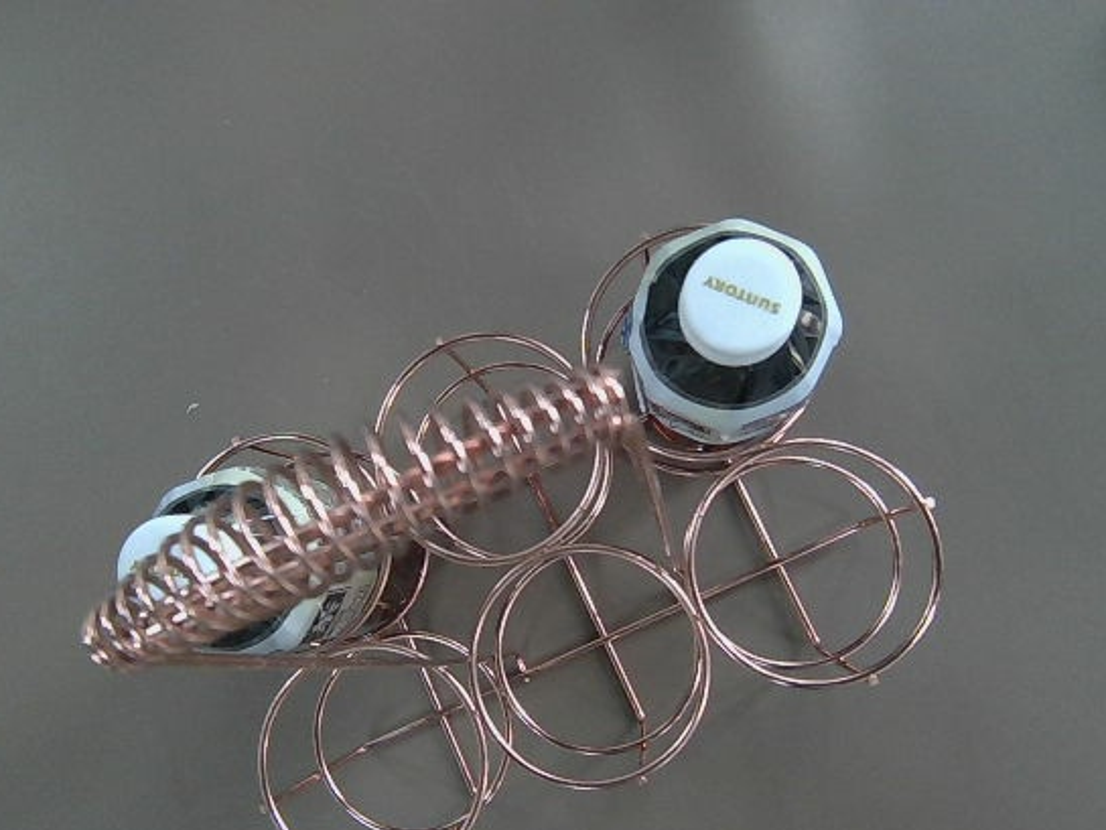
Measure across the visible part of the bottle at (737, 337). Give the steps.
Actual span: about 5.8 cm
Edges: (635, 295), (820, 372)
Span in the image = sqrt((820 - 635)^2 + (372 - 295)^2) = 200 px
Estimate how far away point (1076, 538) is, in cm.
42.8
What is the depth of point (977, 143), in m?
0.45
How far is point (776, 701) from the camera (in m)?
0.44
